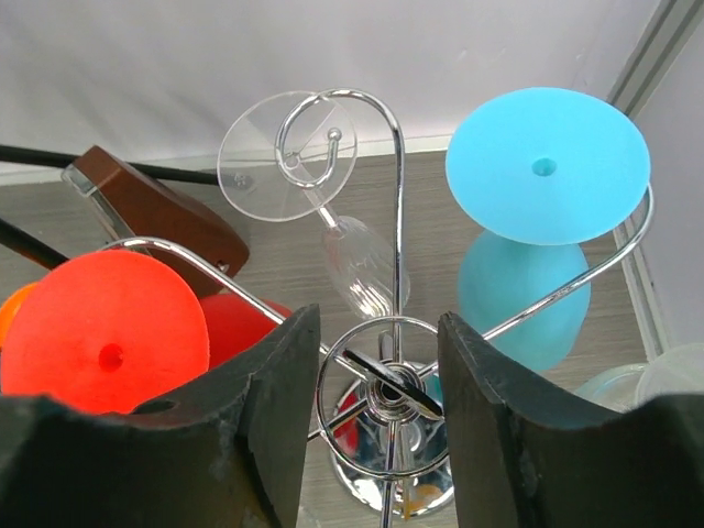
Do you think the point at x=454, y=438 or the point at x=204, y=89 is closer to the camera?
point at x=454, y=438

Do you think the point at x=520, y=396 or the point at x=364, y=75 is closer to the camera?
point at x=520, y=396

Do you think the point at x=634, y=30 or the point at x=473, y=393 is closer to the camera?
point at x=473, y=393

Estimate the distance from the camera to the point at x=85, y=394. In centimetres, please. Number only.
17.0

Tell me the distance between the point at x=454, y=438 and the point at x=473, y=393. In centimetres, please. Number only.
2.8

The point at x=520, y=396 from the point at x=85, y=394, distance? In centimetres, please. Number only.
15.3

